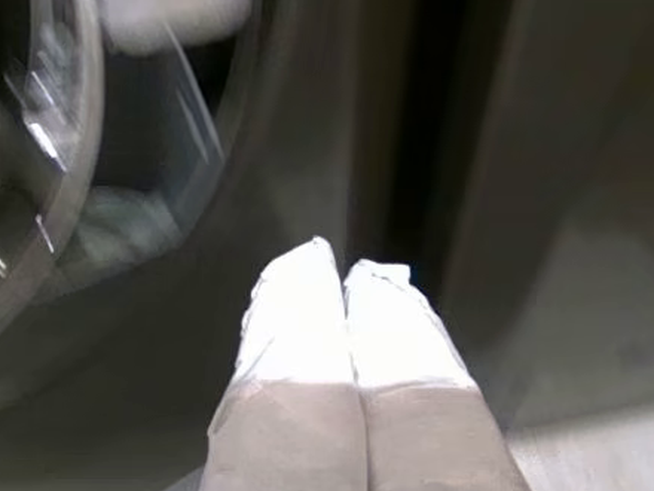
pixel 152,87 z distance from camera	34 centimeters
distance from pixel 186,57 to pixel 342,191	15 centimeters
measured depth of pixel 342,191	48 centimeters
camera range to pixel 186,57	34 centimeters
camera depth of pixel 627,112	45 centimeters
